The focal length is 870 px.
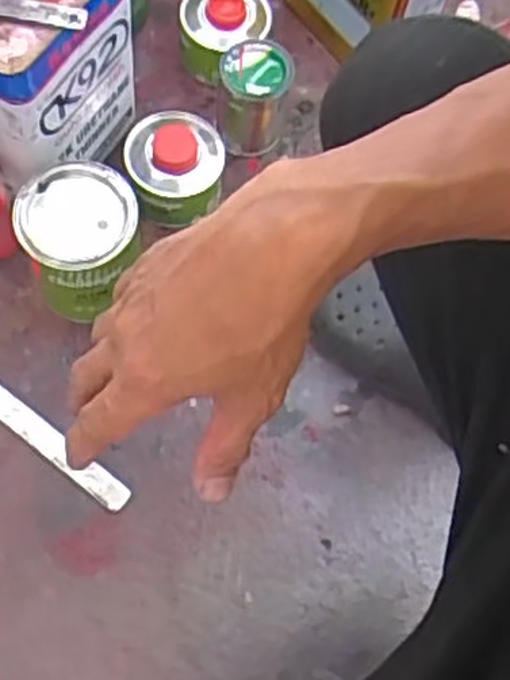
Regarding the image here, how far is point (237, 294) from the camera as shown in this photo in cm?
36.4

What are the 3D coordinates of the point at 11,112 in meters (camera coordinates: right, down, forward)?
(-0.206, -0.192, 0.734)

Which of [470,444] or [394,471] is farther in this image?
[394,471]

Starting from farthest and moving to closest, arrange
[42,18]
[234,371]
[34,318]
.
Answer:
[34,318] > [42,18] > [234,371]

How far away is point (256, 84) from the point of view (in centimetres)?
88.8

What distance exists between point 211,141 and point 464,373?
0.512 meters

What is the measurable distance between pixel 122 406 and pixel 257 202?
113mm

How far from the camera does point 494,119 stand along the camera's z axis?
0.380 m

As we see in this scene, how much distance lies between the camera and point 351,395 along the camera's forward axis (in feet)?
2.865

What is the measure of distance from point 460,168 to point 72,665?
1.892ft

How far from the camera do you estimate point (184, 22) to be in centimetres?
95.1

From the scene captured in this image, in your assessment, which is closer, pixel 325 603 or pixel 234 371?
pixel 234 371

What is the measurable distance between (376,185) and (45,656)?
0.570m

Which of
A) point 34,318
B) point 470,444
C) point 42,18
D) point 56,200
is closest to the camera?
point 470,444

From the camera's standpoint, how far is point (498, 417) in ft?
1.610

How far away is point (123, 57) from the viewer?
0.830m

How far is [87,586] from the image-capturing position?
2.561 feet

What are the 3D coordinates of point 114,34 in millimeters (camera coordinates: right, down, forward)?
(-127, -274, 783)

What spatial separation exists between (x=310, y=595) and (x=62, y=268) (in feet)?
1.217

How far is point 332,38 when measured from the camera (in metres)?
1.025

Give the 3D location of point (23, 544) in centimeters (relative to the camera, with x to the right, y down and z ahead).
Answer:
(-21.2, 18.8, 79.2)

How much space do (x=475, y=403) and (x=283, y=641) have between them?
386 millimetres
